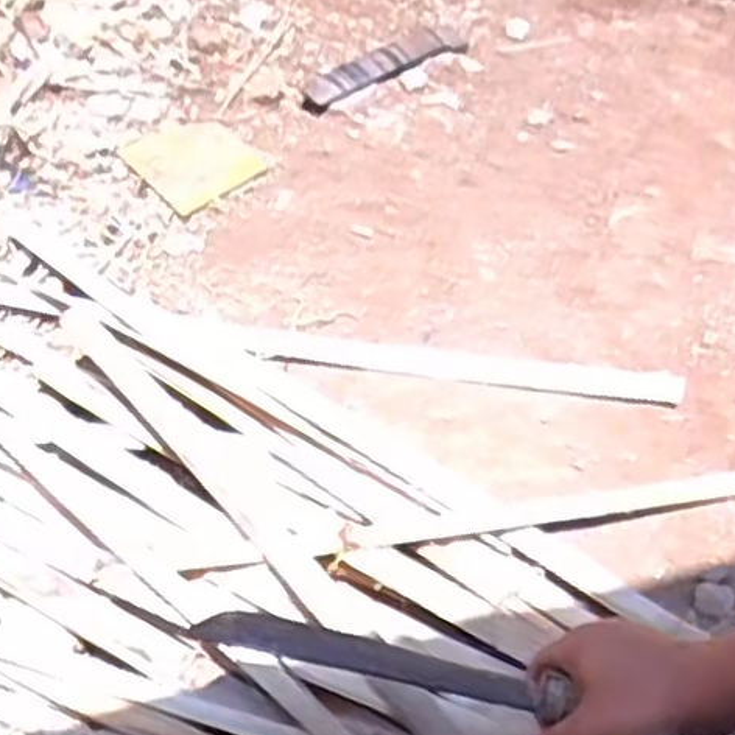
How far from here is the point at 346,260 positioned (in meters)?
1.078

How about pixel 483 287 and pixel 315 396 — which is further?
pixel 483 287

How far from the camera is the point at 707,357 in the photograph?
3.046 ft

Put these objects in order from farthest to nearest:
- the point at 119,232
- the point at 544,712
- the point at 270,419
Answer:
the point at 119,232 > the point at 270,419 > the point at 544,712

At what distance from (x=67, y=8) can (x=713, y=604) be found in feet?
3.959

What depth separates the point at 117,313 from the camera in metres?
1.017

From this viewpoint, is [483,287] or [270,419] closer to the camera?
[270,419]

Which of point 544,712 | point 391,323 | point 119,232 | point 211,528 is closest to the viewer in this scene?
point 544,712

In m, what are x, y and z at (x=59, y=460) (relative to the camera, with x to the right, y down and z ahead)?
(-0.267, 0.080, 0.869)

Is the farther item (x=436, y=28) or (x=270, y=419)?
(x=436, y=28)

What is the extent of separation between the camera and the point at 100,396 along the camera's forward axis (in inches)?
36.23

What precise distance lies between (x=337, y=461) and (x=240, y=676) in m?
0.215

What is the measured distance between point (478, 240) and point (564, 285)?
11.0 centimetres

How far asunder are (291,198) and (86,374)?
0.342 metres

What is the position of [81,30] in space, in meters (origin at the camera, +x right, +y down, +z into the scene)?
(-0.400, -0.473, 1.402)

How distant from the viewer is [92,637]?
2.496ft

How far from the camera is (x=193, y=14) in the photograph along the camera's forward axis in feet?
4.700

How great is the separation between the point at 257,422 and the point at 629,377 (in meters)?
0.347

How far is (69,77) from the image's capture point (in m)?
1.328

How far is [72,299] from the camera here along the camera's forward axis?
40.34 inches

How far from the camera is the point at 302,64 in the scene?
1324 mm

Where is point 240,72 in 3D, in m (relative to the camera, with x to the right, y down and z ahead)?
(-0.169, -0.393, 1.328)

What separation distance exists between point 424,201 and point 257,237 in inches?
7.59
